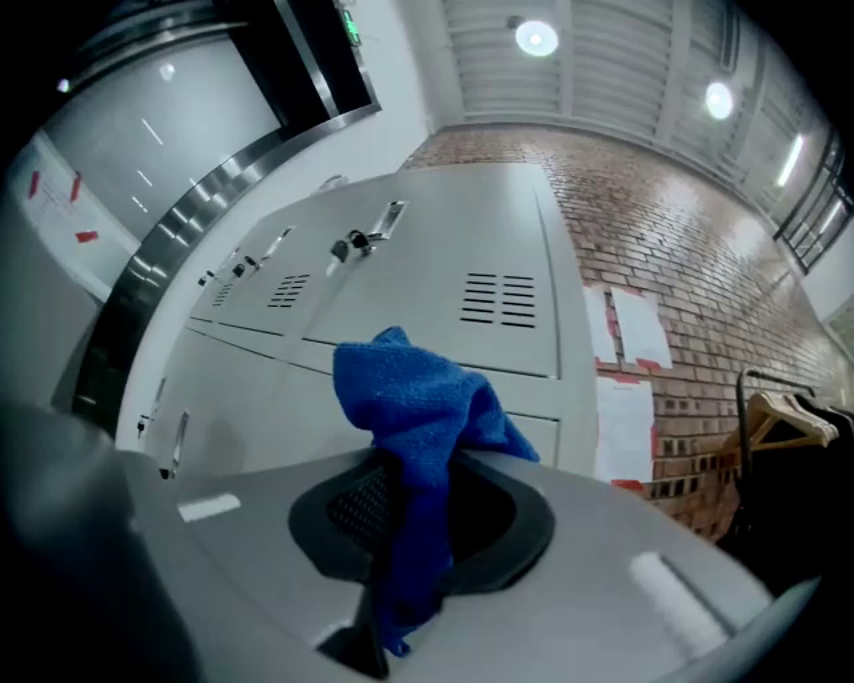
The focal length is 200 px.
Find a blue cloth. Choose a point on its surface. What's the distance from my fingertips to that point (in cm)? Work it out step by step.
Where the fingertips would meet: at (415, 434), depth ≈ 10.7 cm
Blue cloth: at (422, 406), depth ≈ 7.7 cm
Ahead = object depth − fingertip depth = 7.7 − 10.7 = -3.0 cm
Right of the fingertips ≈ 0.5 cm
Down from the fingertips ≈ -2.7 cm
Straight-line distance = √(ahead² + right² + down²) = √((-3.0)² + 0.5² + (-2.7)²) = 4.1 cm
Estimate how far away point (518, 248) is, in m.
0.204
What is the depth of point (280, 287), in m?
0.276
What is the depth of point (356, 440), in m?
0.147
